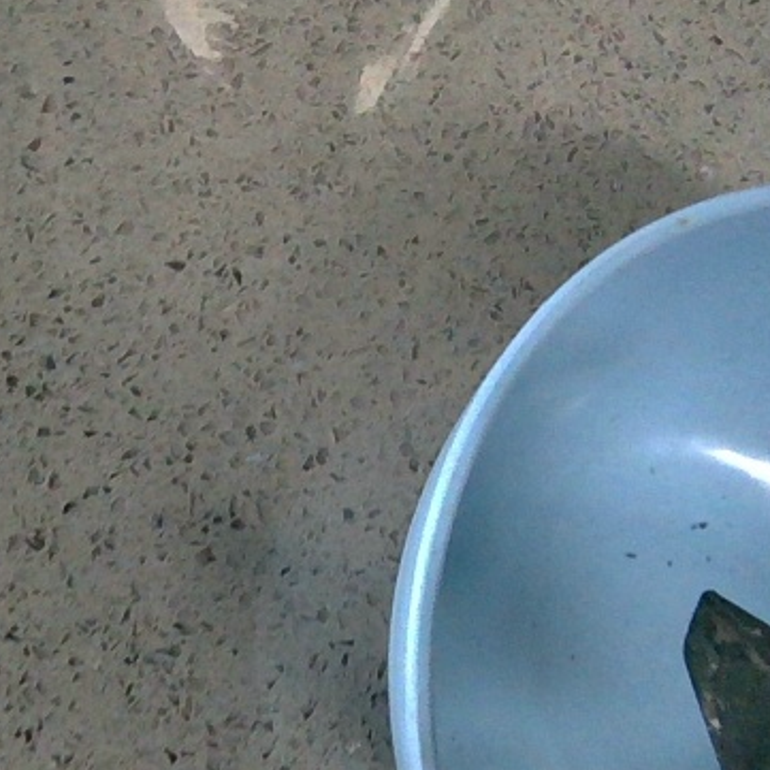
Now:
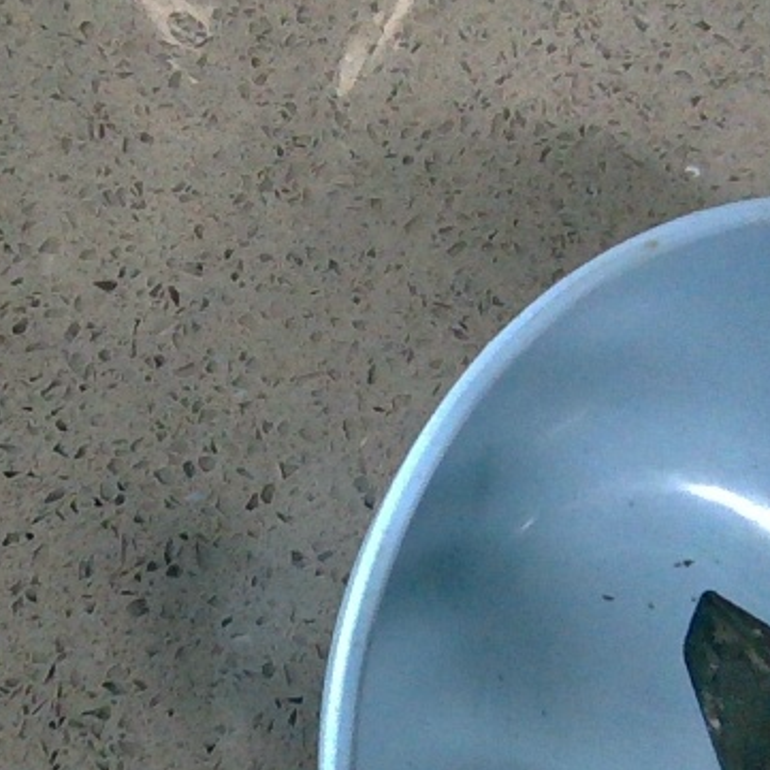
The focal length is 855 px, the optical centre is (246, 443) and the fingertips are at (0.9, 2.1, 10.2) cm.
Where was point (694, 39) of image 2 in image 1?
[708, 52]
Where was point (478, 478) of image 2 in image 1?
[515, 443]
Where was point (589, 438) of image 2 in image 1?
[615, 408]
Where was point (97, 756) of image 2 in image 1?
[168, 689]
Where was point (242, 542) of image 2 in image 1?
[298, 499]
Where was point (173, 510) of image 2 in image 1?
[237, 469]
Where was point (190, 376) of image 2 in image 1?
[252, 348]
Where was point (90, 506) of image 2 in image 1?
[162, 464]
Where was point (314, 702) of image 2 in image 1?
[365, 646]
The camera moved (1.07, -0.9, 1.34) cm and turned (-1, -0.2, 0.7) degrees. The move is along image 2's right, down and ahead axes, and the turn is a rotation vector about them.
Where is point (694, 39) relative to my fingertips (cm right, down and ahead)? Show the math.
Same point in image 1: (708, 52)
Lens distortion: small
Without the rotation = (708, 52) rotated by (1, 0.2, -0.7) degrees = (711, 27)
Disparity in x = 711 - 694 = 17 px
Pixels from centre = 711 - 246 = 465 px
Depth = (focal length × move right - pixels from centre × move ahead) / disparity = (855 × 1.07 - 465 × 1.34) / 17 = (914.85 - 623.1) / 17 = 291.75 / 17 = 17.2 cm
Right of the camera = (x - centre x) × depth / focal length = (694 - 246) × 17.2 / 855 = 9.0 cm
Down from the camera = (y - centre y) × depth / focal length = (39 - 443) × 17.2 / 855 = -8.1 cm
Offset = (right, down, depth) - fingertips = (9.0, -8.1, 17.2) - (0.9, 2.1, 10.2) = (8.1, -10.2, 7.0) cm
Would the fingertips close on that exact spot? no
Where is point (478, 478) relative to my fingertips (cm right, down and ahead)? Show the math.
Same point in image 1: (515, 443)
Lens distortion: small
Without the rotation = (515, 443) rotated by (1, 0.2, -0.7) degrees = (518, 425)
Disparity in y = 425 - 478 = -53 px
Pixels from centre = 425 - 443 = -18 px
Depth = (focal length × move down - pixels from centre × move ahead) / disparity = (855 × (-0.9) - (-18) × 1.34) / (-53) = (-769.5 - (-24.12)) / (-53) = -745.38 / (-53) = 14.1 cm
Right of the camera = (x - centre x) × depth / focal length = (478 - 246) × 14.1 / 855 = 3.8 cm
Down from the camera = (y - centre y) × depth / focal length = (478 - 443) × 14.1 / 855 = 0.6 cm
Offset = (right, down, depth) - fingertips = (3.8, 0.6, 14.1) - (0.9, 2.1, 10.2) = (2.9, -1.5, 3.9) cm
Would the fingertips close on that exact spot? no
